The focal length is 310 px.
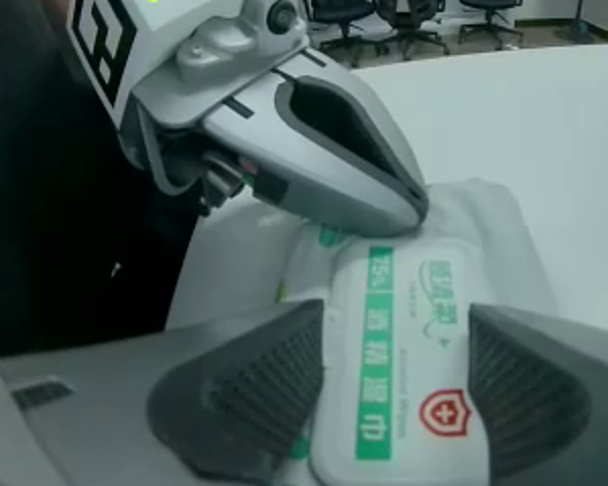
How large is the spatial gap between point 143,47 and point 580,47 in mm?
596

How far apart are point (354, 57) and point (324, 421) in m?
2.795

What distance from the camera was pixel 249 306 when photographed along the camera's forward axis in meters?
0.203

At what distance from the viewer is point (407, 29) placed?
1.919m

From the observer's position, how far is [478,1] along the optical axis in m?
1.750

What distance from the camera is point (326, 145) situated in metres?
0.129

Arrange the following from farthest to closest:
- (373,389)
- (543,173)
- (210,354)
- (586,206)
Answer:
(543,173) > (586,206) > (373,389) > (210,354)

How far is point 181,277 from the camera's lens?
235mm

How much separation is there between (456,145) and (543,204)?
0.323 feet

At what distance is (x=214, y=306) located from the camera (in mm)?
211

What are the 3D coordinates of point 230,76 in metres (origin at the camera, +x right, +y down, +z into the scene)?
(-0.036, -0.071, 0.126)

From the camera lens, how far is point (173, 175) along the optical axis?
0.148m

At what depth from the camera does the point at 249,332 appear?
8.6cm

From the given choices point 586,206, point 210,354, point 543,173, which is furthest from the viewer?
point 543,173

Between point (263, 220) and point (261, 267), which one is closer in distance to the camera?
point (261, 267)

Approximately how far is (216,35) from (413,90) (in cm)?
28.1

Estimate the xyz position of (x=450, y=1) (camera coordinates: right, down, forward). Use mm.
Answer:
(1316, -2361, 2126)

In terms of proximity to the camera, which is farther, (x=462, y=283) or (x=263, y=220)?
(x=263, y=220)

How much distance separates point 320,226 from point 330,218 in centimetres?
2.3

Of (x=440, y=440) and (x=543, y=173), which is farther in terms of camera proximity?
(x=543, y=173)

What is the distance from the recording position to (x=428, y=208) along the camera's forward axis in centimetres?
13.3

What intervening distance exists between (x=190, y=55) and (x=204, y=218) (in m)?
0.168

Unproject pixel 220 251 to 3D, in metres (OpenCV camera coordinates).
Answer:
(-0.062, 0.007, 0.241)
